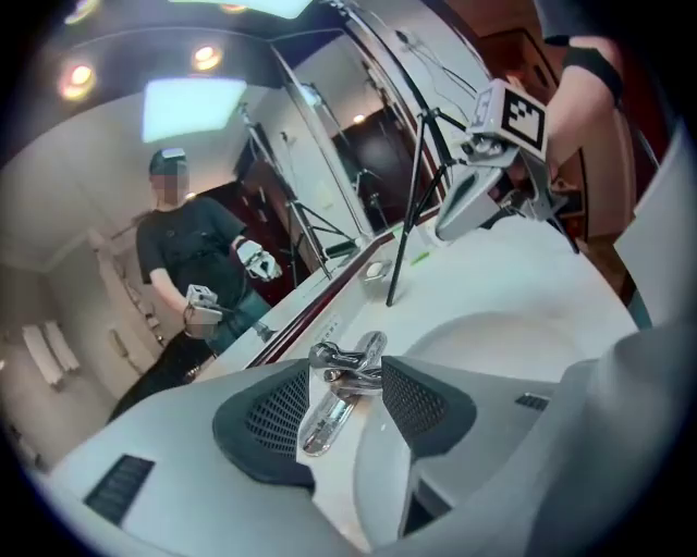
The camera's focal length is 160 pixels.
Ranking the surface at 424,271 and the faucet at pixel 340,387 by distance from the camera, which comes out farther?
the surface at 424,271
